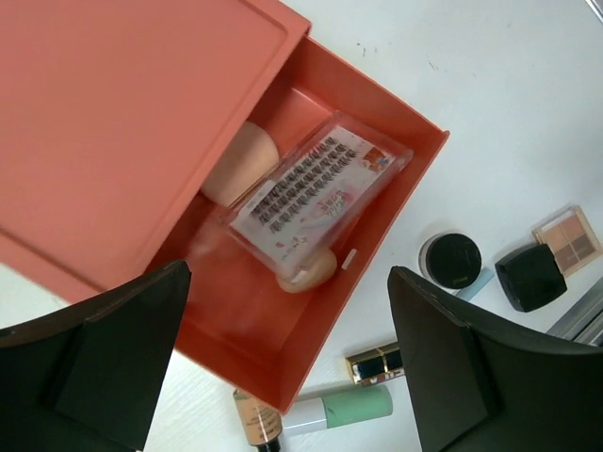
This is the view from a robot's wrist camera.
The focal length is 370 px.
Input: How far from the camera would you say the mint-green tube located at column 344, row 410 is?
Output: 37.4 cm
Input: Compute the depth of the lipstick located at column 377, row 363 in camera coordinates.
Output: 38.9 cm
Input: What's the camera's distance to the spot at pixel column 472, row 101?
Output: 44.7 cm
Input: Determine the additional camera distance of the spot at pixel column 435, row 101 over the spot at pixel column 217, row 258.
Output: 19.4 cm
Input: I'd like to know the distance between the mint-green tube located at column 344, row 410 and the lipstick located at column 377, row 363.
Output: 5.8 cm
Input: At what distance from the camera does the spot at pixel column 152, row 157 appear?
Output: 17.9 cm
